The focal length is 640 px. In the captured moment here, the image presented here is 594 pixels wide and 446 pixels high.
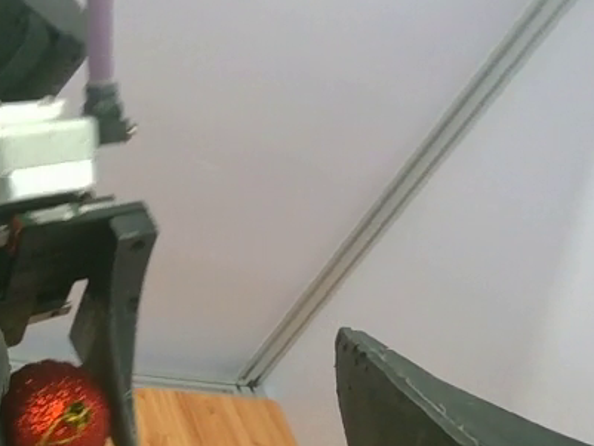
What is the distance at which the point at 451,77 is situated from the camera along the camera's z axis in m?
0.915

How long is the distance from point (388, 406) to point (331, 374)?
0.947 metres

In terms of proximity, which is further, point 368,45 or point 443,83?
point 443,83

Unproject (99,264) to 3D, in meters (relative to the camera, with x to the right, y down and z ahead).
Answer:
(-0.090, 0.019, 0.280)

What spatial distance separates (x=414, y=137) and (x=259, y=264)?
0.292 meters

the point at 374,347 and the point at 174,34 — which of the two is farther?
the point at 174,34

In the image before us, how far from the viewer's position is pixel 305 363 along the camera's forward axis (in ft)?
3.551

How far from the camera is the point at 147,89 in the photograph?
0.731 m

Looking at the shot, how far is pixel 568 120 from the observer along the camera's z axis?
0.852 meters

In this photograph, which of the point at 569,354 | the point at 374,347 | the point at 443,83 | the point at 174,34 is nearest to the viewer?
the point at 374,347

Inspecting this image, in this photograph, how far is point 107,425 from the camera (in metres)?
0.286

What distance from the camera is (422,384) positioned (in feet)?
0.351

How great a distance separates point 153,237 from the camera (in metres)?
0.280

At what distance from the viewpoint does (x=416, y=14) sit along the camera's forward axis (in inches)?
32.63

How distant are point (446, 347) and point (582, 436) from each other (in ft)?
0.658

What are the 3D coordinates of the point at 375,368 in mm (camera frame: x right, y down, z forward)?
(14, 27, 122)

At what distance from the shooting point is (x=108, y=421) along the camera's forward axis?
0.940ft

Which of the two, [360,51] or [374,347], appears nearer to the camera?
[374,347]

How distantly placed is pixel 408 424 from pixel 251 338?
1.010m

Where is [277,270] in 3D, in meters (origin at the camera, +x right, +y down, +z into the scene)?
(-0.033, 0.076, 1.013)

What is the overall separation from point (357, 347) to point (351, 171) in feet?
2.683

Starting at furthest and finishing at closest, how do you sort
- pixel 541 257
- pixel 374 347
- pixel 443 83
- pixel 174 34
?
pixel 443 83 → pixel 541 257 → pixel 174 34 → pixel 374 347

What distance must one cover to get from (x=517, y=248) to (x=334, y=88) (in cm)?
30.9
